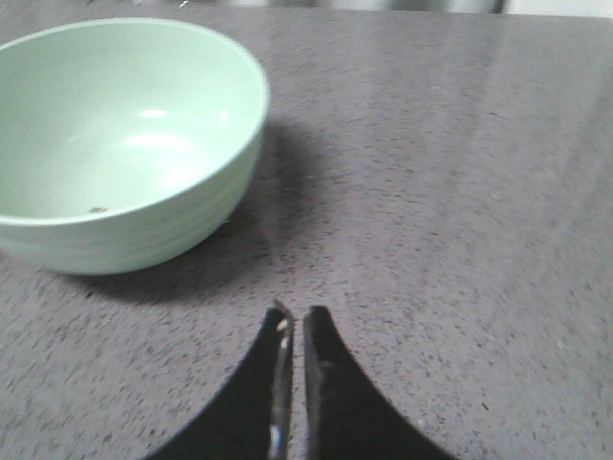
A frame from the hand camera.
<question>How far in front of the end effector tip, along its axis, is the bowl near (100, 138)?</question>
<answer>26.4 centimetres.</answer>
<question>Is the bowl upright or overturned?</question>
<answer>The bowl is upright, with its open side facing upward.</answer>
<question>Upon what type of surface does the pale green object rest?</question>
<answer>The pale green object rests on a grey, speckled surface.</answer>
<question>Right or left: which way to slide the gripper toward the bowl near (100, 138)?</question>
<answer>Left.</answer>
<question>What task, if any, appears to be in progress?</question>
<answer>Unclear; possibly approaching a bowl.</answer>
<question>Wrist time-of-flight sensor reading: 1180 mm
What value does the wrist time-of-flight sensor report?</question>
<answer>1180 mm</answer>
